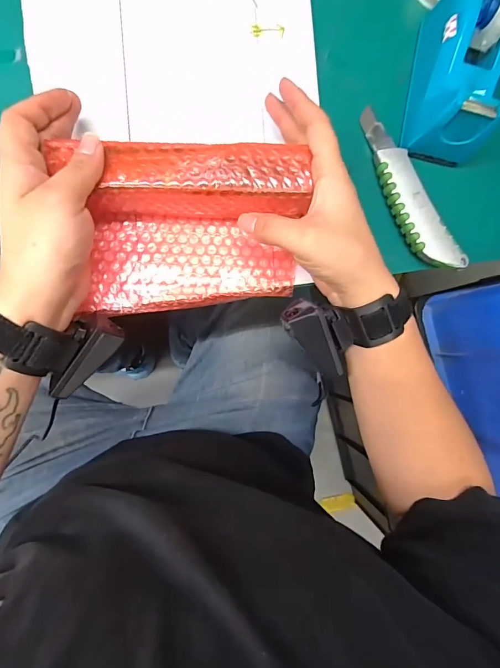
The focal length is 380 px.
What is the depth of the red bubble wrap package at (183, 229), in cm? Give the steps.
Edge pixels: (86, 204), (309, 204)
Physical size across the view: about 17.7 cm
Size in pixels = 309 - 86 = 223 px
Distance from the camera = focal length * physical size / size in pixels = 380 * 17.7 / 223 = 30.2 cm
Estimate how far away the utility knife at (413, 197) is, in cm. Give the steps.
Edge pixels: (364, 109), (454, 269)
Physical size across the view: about 16.7 cm
Size in pixels = sqrt((454 - 364)^2 + (269 - 109)^2) = 184 px
Distance from the camera = focal length * physical size / size in pixels = 380 * 16.7 / 184 = 34.5 cm
